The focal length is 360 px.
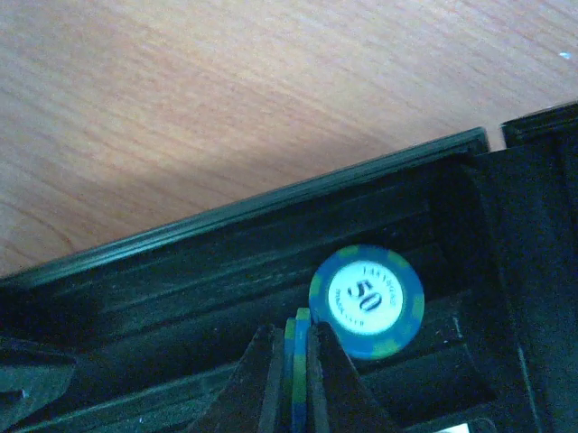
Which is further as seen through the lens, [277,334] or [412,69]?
[412,69]

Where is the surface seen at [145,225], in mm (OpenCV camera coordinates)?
(-57, 4, 141)

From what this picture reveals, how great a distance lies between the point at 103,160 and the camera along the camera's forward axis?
0.138 m

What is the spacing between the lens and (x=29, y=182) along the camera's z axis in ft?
0.452

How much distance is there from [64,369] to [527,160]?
0.159 metres

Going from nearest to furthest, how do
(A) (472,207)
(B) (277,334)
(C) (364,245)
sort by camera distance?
(B) (277,334) < (A) (472,207) < (C) (364,245)

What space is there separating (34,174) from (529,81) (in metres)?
0.197

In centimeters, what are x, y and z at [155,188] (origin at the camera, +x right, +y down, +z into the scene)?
(-5.3, -1.1, 13.9)

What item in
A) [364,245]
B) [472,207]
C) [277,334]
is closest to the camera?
[277,334]

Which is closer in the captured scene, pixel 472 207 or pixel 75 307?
pixel 472 207

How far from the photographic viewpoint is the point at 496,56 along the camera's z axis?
0.135 metres

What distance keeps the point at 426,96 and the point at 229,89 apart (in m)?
0.076

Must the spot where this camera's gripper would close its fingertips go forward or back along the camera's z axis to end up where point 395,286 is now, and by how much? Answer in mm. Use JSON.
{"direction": "forward", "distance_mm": 28}

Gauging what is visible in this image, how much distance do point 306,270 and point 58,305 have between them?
0.096m

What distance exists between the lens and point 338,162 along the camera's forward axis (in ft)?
0.457

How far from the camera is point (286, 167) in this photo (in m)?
0.139

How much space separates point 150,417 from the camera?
0.143 meters

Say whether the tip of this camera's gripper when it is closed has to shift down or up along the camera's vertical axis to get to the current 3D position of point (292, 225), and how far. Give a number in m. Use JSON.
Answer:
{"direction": "up", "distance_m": 0.030}

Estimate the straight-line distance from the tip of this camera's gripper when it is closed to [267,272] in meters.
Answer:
0.045

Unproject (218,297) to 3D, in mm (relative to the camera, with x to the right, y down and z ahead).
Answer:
(-28, 32, 139)

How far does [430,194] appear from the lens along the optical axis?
13.2 cm

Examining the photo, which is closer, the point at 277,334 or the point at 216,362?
the point at 277,334

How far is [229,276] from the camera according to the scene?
0.454ft

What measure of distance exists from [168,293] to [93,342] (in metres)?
0.036

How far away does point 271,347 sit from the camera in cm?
7.6

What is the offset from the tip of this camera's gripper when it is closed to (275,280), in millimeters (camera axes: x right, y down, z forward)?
(-7, -9, 43)

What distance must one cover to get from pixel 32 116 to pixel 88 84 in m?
0.025
